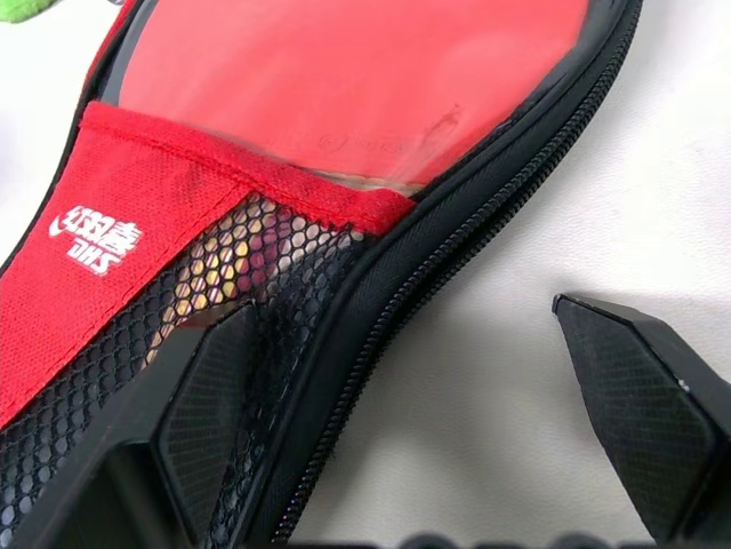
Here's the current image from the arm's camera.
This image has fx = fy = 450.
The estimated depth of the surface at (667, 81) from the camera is 11.3cm.
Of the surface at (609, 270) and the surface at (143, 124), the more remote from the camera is the surface at (143, 124).
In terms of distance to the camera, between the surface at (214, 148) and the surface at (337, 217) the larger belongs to the surface at (214, 148).
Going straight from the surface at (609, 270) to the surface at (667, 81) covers 5.2cm.
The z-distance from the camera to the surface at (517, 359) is 10.5cm.
